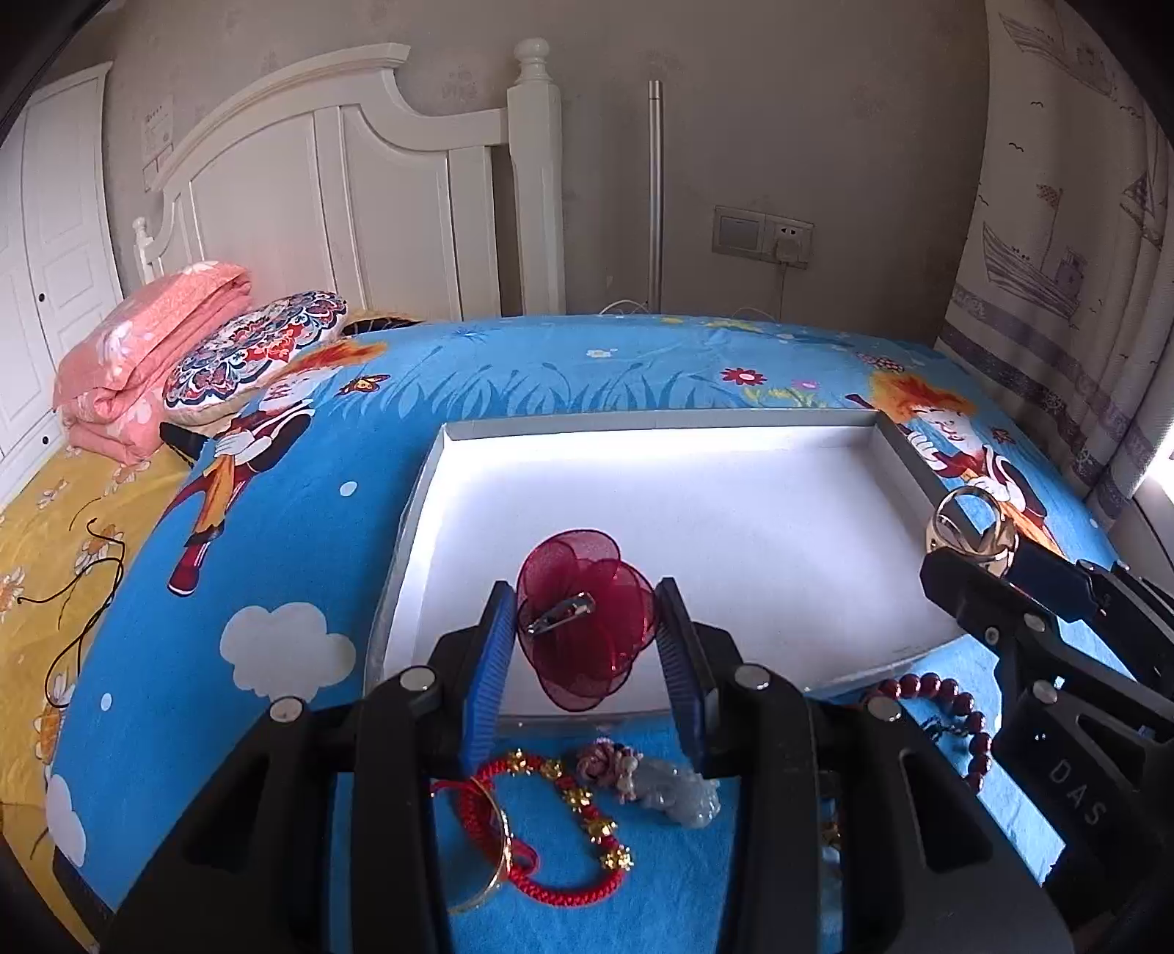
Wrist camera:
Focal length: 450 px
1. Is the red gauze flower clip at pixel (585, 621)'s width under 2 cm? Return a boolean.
false
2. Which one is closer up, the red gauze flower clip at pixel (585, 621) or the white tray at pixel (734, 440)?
the red gauze flower clip
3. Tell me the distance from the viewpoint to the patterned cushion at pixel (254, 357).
approx. 51.3 cm
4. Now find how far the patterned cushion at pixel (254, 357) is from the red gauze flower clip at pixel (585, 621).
approx. 66.9 cm
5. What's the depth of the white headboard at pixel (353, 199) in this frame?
approx. 70.0 cm
